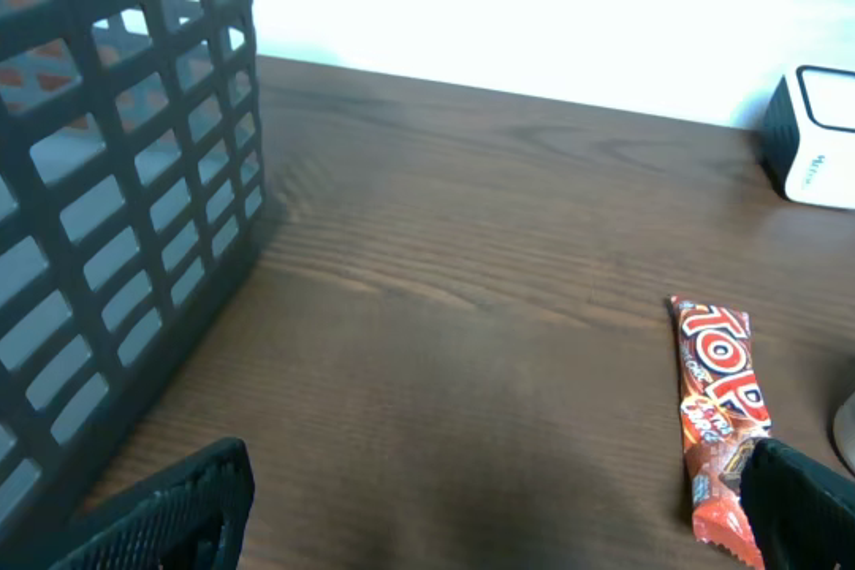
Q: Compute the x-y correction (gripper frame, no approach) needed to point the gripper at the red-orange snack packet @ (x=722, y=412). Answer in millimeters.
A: Shift 121 millimeters right and 106 millimeters down.
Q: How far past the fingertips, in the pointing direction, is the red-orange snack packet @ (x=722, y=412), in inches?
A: Approximately 5.6 inches.
